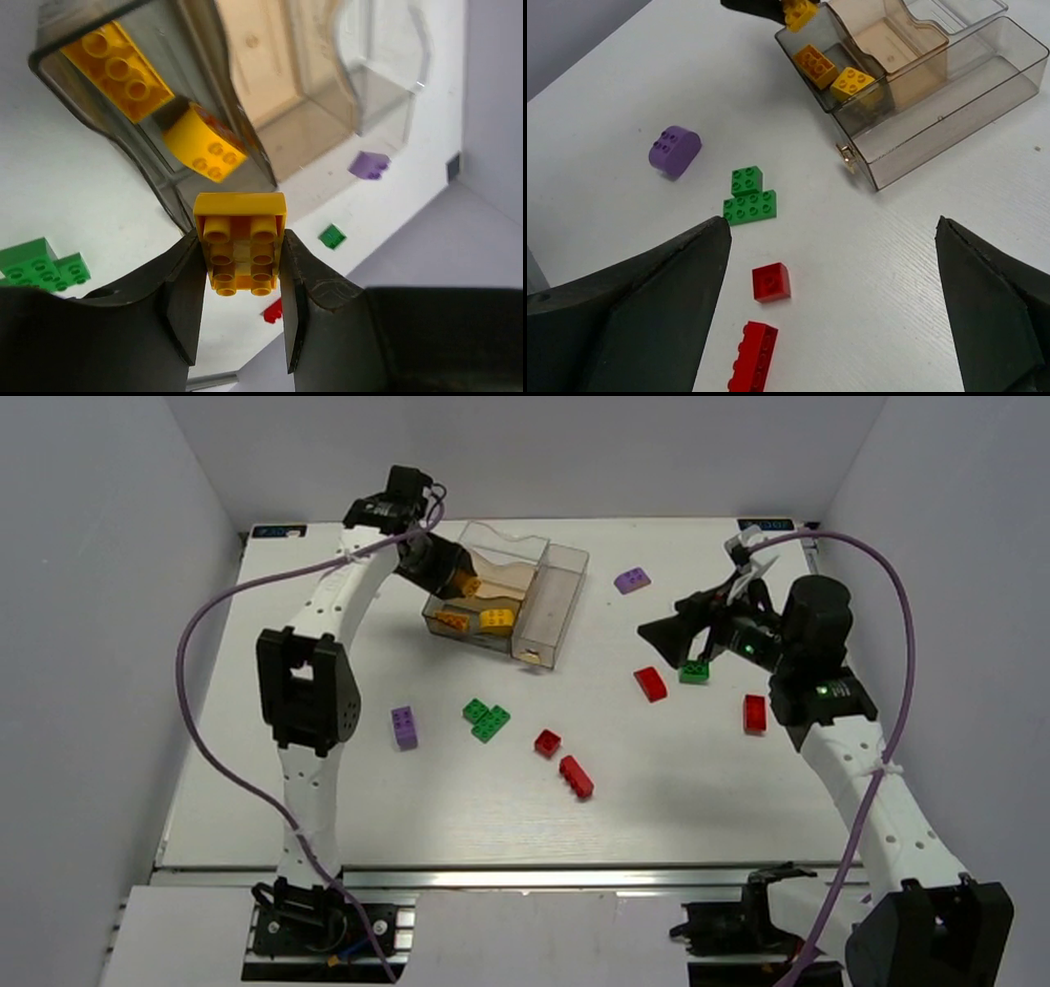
how much to nudge the hand left or right for the held lego at (795, 7)
Give it in meters. 0.051 left
Estimate depth: the held lego at (795, 7). Give it in meters. Leave out the unit. 0.417
